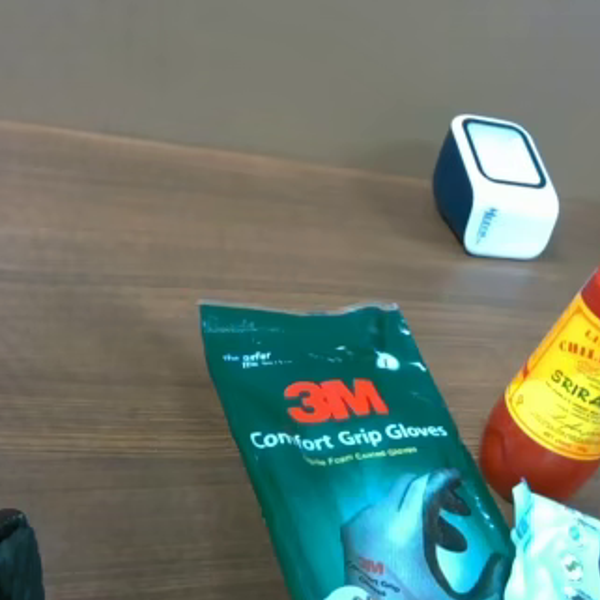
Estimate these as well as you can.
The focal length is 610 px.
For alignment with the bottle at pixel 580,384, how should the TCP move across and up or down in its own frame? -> Right by 4.8 in; down by 3.2 in.
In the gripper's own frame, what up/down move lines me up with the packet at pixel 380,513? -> Down by 5.1 in.
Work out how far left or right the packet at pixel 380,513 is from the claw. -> Right by 0.9 in.
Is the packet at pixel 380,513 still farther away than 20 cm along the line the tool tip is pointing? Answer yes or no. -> No.
